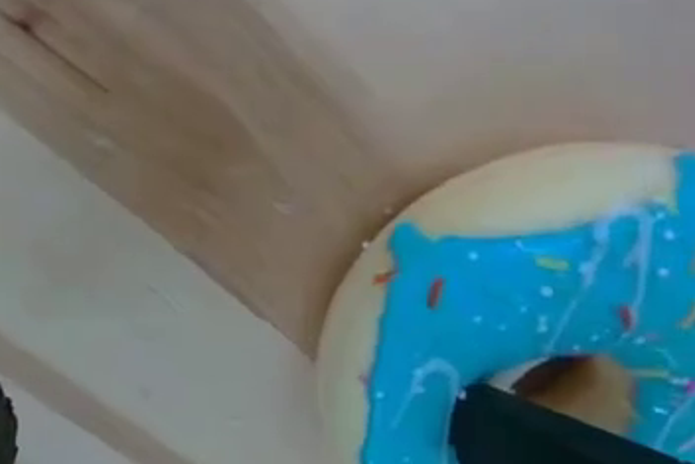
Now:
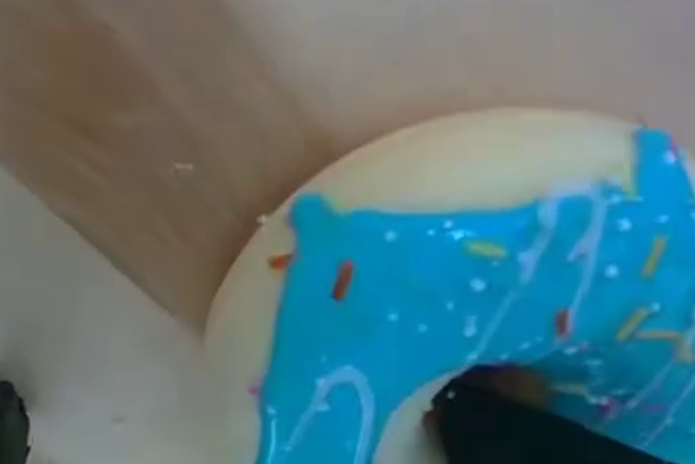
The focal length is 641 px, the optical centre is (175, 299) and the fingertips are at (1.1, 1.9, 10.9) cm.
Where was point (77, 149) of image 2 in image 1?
[200, 200]
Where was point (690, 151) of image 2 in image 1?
out of view
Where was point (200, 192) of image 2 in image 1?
[299, 227]
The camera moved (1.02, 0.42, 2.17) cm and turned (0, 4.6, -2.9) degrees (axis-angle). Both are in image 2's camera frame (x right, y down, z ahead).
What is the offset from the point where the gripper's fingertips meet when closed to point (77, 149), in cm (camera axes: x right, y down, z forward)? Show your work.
Same point in image 1: (200, 200)
Lens distortion: small
With the camera's turn undone = (200, 200) rotated by (0, -4.6, 2.9) degrees = (154, 200)
Disparity in x = 154 - 77 = 77 px
Pixels from centre = 154 - 175 = -21 px
Depth = (focal length * move right - pixels from centre * move ahead) / disparity = (641 * 1.02 - (-21) * 2.17) / 77 = (653.82 - (-45.57)) / 77 = 699.39 / 77 = 9.1 cm
Right of the camera = (x - centre x) * depth / focal length = (77 - 175) * 9.1 / 641 = -1.4 cm
Down from the camera = (y - centre y) * depth / focal length = (149 - 299) * 9.1 / 641 = -2.1 cm
Offset = (right, down, depth) - fingertips = (-1.4, -2.1, 9.1) - (1.1, 1.9, 10.9) = (-2.5, -4.0, -1.8) cm
Between the fingers? no
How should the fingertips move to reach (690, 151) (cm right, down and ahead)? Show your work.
Same point in image 1: out of view, so can't triangulate
Estimated depth ≈ 10.0 cm
Right of the camera = (x - centre x) * depth / focal length = (690 - 175) * 10.0 / 641 = 8.0 cm
Down from the camera = (y - centre y) * depth / focal length = (151 - 299) * 10.0 / 641 = -2.3 cm
Offset = (right, down, depth) - fingertips = (8.0, -2.3, 10.0) - (1.1, 1.9, 10.9) = (6.9, -4.2, -0.9) cm
Between the fingers? no
